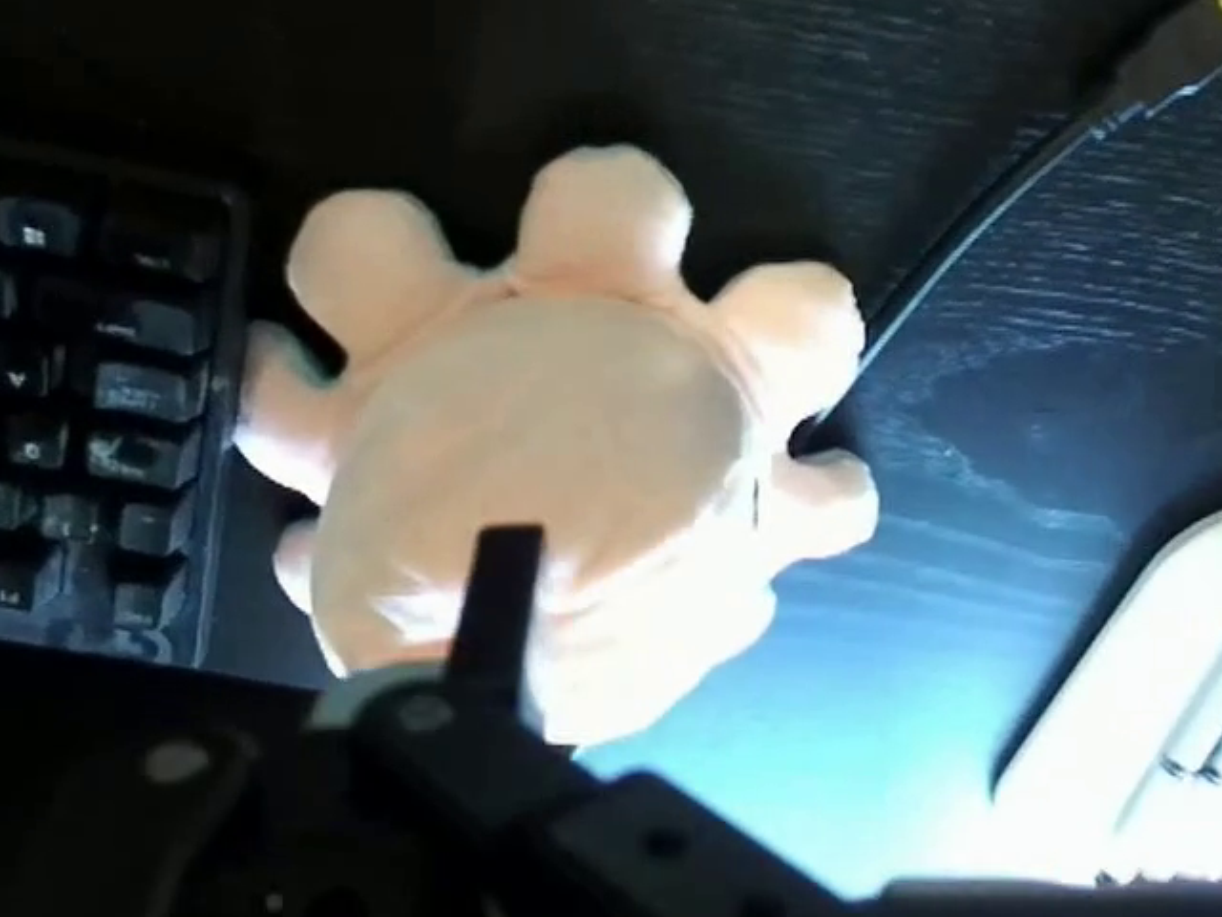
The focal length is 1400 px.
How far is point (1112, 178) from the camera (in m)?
0.370
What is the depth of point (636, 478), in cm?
31.3
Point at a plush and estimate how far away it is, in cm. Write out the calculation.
Location: (566, 398)
Opposite edges: (520, 223), (612, 736)
Apparent size = √((612 - 520)² + (736 - 223)²) = 521 px
True size ≈ 12.9 cm
Depth = focal length × true size / apparent size = 1400 × 12.9 / 521 = 34.7 cm
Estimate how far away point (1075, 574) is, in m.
0.447
